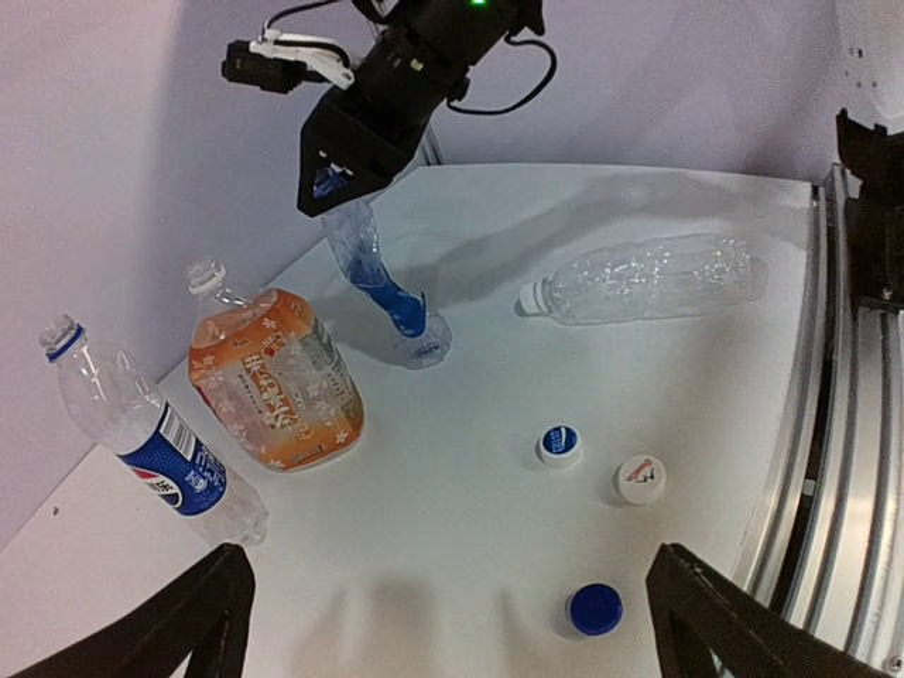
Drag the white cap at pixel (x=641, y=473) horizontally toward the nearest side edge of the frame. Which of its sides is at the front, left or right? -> right
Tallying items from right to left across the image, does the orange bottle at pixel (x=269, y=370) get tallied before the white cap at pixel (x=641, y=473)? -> no
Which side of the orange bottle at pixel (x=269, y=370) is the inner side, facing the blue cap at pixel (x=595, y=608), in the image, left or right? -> right
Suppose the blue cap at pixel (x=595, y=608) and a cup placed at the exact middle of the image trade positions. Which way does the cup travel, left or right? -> right
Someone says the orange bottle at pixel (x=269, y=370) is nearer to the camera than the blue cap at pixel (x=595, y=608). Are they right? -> no
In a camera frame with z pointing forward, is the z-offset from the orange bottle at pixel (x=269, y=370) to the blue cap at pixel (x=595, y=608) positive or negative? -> negative
